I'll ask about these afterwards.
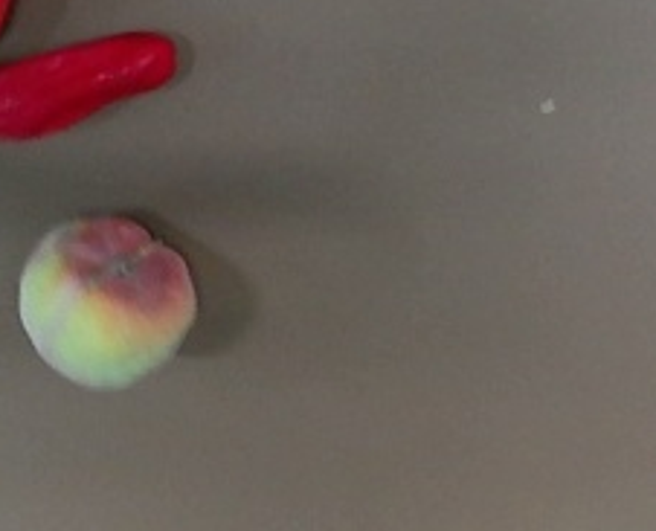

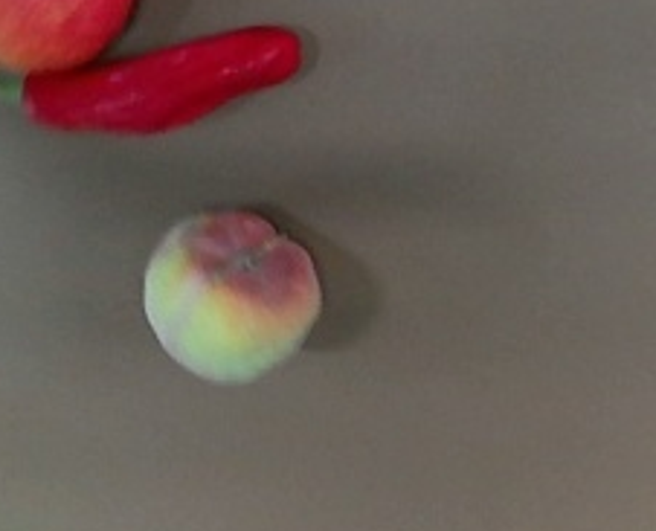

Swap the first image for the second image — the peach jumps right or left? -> Right
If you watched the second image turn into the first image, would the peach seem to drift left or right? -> Left
